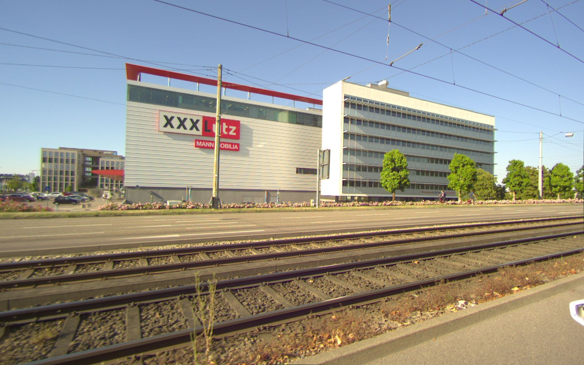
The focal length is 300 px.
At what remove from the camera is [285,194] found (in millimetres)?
79339

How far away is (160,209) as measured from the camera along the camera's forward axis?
21424mm

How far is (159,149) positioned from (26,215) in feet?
164

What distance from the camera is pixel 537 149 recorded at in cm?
5076

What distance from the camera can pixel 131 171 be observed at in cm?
6242

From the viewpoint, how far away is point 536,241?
9.39 metres

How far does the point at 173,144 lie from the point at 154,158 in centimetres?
476

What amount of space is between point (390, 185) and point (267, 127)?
44684 mm

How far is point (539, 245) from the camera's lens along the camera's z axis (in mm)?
8730

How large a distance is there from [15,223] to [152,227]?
697 centimetres

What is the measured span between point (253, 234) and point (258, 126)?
223ft

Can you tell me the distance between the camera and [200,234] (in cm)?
991

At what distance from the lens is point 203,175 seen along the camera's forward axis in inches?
2728

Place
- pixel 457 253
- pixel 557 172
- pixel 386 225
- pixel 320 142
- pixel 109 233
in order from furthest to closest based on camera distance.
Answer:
1. pixel 320 142
2. pixel 557 172
3. pixel 386 225
4. pixel 109 233
5. pixel 457 253

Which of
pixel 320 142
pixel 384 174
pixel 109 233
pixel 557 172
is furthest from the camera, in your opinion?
pixel 320 142

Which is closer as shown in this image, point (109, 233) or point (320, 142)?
point (109, 233)

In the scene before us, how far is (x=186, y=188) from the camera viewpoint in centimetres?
6781

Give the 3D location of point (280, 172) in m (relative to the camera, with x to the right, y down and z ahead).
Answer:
(-3.52, -3.13, 78.53)

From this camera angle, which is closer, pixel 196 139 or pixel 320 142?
pixel 196 139

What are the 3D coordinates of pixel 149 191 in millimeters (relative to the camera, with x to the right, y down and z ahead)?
(-31001, 1441, 64194)

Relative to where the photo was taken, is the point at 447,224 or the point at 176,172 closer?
the point at 447,224

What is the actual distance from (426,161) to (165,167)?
65.0 metres

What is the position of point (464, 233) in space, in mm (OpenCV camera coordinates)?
(6126, 1698, 10778)
